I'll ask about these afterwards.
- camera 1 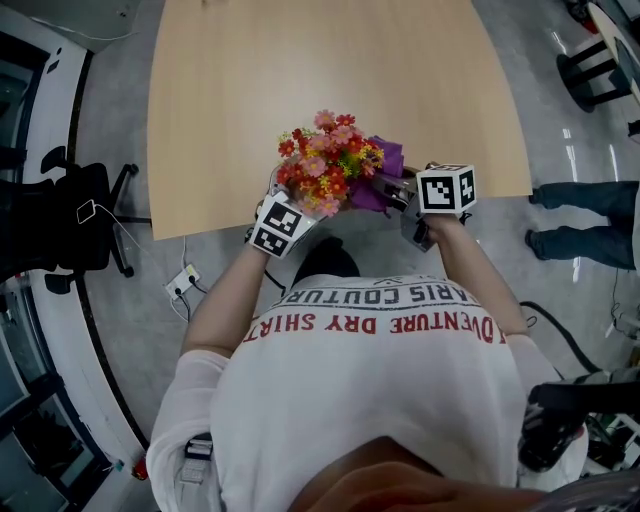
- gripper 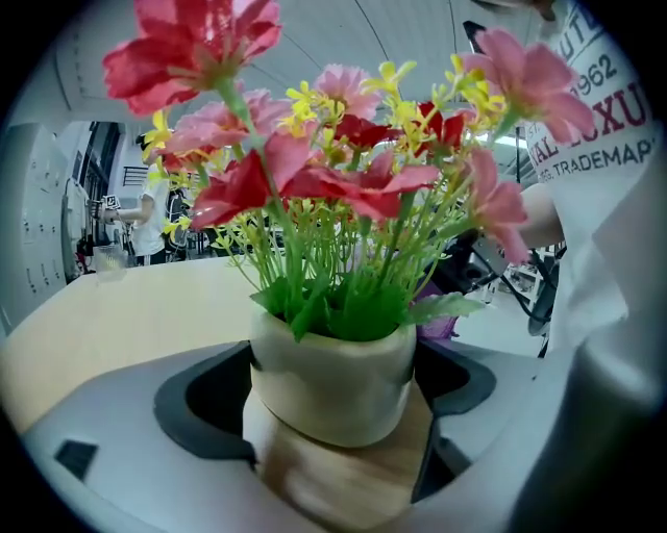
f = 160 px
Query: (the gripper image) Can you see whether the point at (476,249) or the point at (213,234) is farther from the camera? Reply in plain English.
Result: I'd go with the point at (213,234).
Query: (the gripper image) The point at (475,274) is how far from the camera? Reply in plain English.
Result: I'd say 14.4 cm.
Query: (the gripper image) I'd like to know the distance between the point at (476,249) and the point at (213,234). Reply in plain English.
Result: About 231.7 cm.
